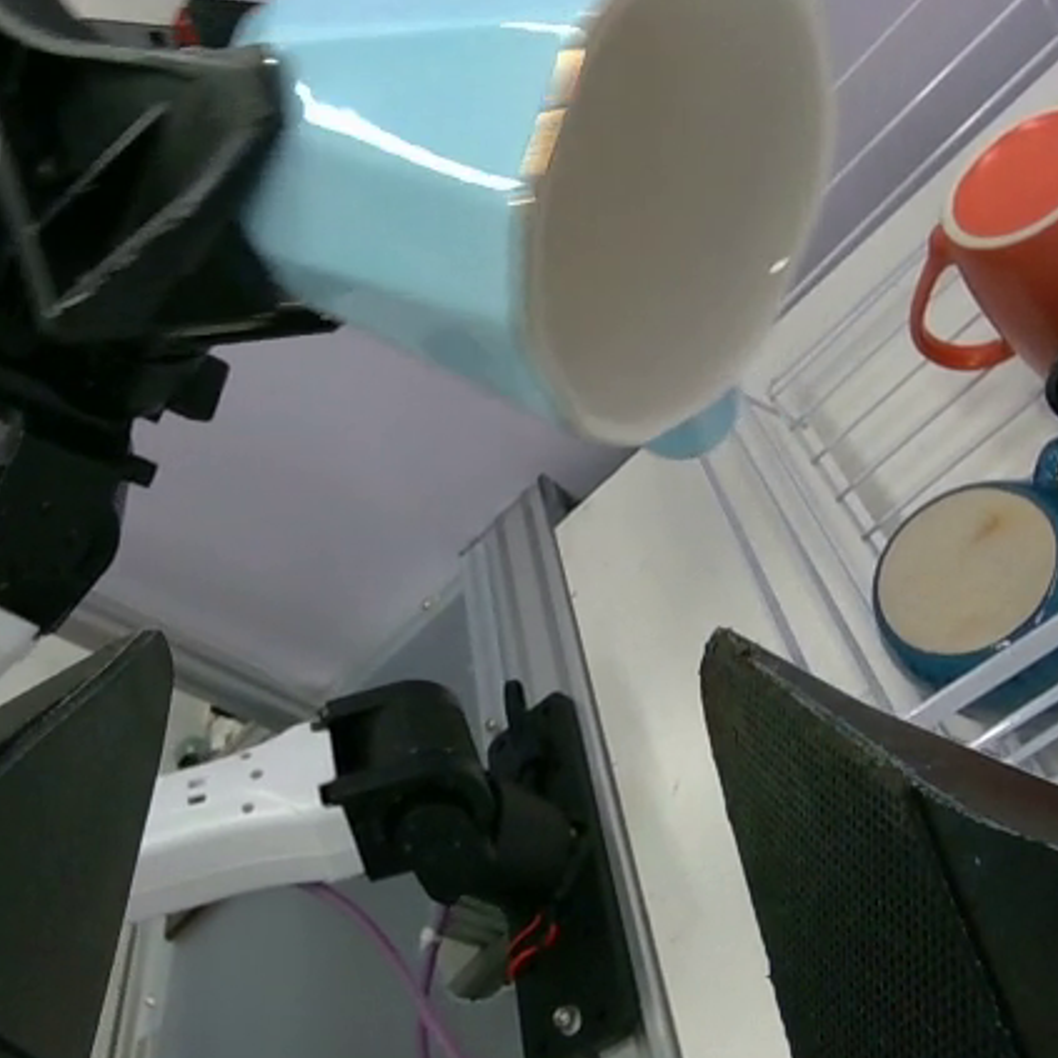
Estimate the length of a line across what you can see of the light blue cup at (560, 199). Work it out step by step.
Real size ~ 10.8 cm
Edge pixels: (247, 214), (821, 187)
Size in pixels = sqrt((821 - 247)**2 + (214 - 187)**2) = 575 px
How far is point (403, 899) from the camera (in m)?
0.625
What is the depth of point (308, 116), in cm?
17.0
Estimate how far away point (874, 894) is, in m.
0.093
